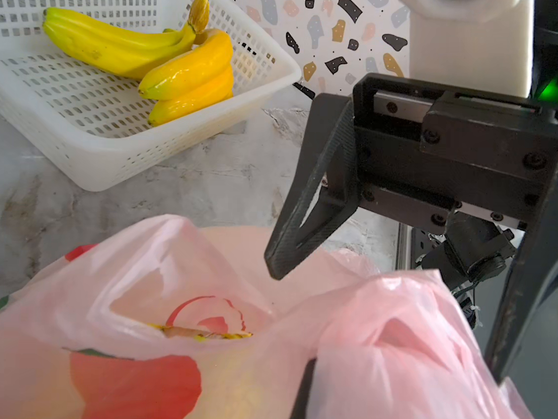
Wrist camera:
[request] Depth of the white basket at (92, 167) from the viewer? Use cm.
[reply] Roughly 29.8 cm
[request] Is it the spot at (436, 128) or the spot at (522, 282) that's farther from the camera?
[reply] The spot at (436, 128)
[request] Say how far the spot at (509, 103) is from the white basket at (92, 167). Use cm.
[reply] Roughly 30.1 cm
